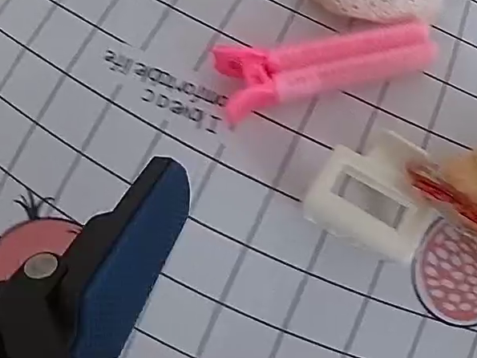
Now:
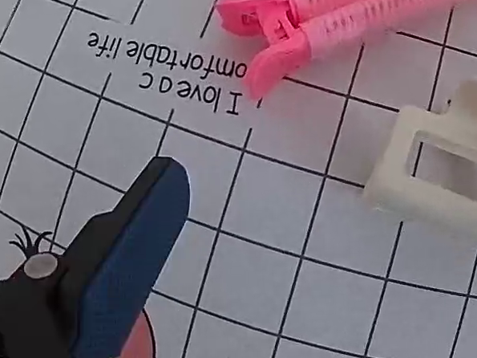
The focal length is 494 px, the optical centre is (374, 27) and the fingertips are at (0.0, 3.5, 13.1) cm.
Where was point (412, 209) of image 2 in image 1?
[335, 223]
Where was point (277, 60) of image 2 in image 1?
[251, 99]
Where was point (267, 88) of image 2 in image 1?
[240, 118]
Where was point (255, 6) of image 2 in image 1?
[240, 56]
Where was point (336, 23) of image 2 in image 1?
[298, 79]
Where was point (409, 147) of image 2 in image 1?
[336, 176]
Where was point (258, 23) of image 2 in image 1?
[241, 69]
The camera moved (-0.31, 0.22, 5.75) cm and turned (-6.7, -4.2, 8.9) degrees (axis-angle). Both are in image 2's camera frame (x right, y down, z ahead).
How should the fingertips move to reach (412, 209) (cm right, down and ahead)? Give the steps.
In image 1: (335, 223)
Lens distortion: too large to triangulate
Estimated depth ≈ 12.9 cm
Right of the camera ≈ 1.0 cm
Down from the camera ≈ 5.0 cm
From the fingertips = (right, down, depth) - fingertips = (1.0, 5.0, 12.9) - (0.0, 3.5, 13.1) = (1.0, 1.5, -0.2) cm
Between the fingers? maybe
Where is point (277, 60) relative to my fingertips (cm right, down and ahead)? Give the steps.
In image 1: (251, 99)
Lens distortion: too large to triangulate
Estimated depth ≈ 14.9 cm
Right of the camera = (x - centre x) · depth / focal length = (277 - 374) · 14.9 / 494 = -2.9 cm
Down from the camera = (y - centre y) · depth / focal length = (60 - 27) · 14.9 / 494 = 1.0 cm
From the fingertips = (right, down, depth) - fingertips = (-2.9, 1.0, 14.9) - (0.0, 3.5, 13.1) = (-2.9, -2.5, 1.8) cm
Between the fingers? no
